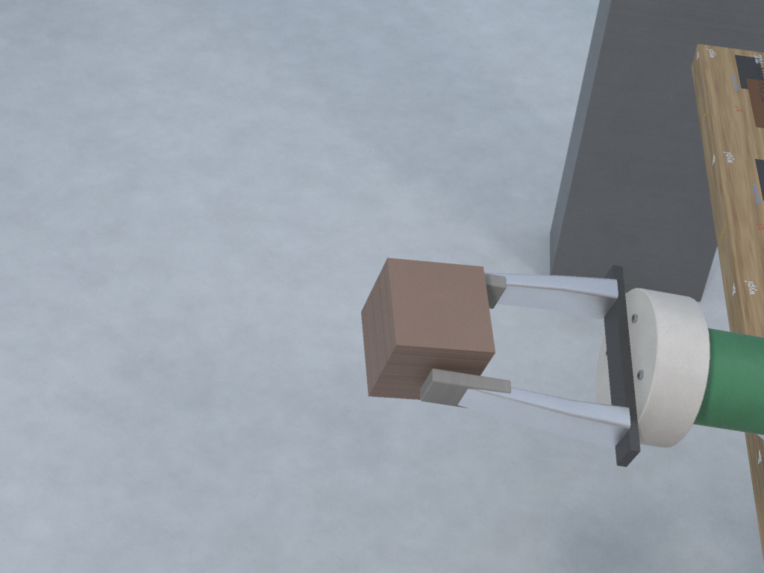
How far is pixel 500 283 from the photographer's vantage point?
2.551ft

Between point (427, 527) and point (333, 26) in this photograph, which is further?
point (333, 26)

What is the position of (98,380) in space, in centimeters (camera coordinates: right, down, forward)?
(-40.6, 13.4, 216.8)

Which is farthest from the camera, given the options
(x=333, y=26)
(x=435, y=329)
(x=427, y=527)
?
(x=333, y=26)

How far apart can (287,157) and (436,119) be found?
32.0cm

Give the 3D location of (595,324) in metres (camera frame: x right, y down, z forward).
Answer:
(0.337, 0.059, 2.389)

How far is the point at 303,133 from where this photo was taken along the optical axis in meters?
2.737

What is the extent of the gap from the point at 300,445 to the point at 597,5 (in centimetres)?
153.0

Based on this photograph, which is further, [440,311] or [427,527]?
[427,527]

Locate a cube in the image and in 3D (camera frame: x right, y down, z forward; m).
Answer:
[424, 325], at (0.021, 0.019, 0.732)

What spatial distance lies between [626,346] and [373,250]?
5.606 feet

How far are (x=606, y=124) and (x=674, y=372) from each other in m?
1.561

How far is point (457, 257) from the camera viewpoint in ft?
8.166

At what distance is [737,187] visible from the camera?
4.305 feet

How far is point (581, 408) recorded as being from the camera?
2.454ft

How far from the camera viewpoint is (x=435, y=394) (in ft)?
2.440

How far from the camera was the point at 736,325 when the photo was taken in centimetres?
117.9

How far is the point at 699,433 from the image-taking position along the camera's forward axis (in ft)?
7.259
